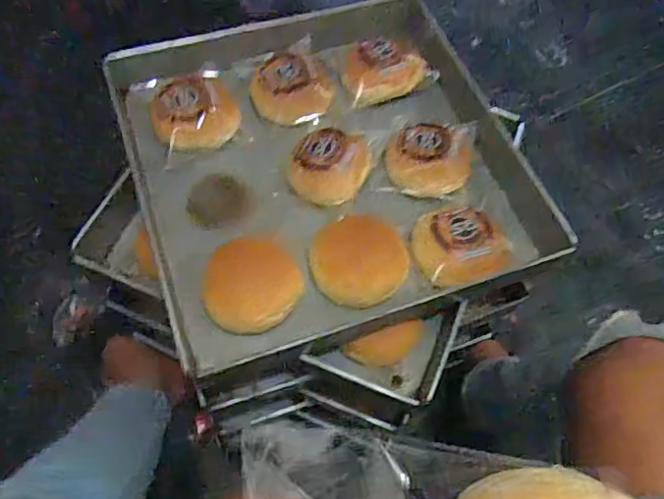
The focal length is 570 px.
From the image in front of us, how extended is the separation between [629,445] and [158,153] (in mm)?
553

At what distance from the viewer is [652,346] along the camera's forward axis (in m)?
0.450

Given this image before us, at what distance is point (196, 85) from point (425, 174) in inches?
11.22

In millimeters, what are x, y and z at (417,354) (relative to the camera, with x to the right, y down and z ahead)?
(94, 114, 622)

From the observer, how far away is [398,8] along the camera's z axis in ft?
2.345

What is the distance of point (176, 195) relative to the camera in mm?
642

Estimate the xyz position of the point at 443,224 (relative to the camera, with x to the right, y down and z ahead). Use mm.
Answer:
(116, -26, 593)

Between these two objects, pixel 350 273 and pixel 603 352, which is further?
pixel 350 273

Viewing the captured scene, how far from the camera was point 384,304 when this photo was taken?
1.966 ft

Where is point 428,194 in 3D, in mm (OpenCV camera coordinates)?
(111, -63, 652)

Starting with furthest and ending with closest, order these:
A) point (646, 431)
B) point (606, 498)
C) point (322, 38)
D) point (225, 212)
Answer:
point (322, 38) > point (225, 212) > point (646, 431) > point (606, 498)

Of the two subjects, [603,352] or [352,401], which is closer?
[603,352]

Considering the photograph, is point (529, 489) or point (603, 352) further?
point (603, 352)

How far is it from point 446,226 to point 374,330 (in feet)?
0.453

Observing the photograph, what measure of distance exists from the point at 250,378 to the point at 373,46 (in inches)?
17.11

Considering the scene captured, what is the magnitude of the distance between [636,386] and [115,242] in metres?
0.540

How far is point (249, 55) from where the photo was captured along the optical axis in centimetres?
71.8

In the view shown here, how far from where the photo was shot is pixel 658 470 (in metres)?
0.435

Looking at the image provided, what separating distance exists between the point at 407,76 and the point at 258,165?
22.5 centimetres

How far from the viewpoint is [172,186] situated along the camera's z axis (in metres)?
0.645

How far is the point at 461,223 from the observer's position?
59.1cm

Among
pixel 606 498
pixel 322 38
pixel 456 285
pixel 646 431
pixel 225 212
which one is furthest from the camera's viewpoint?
pixel 322 38

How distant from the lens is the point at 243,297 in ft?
1.919
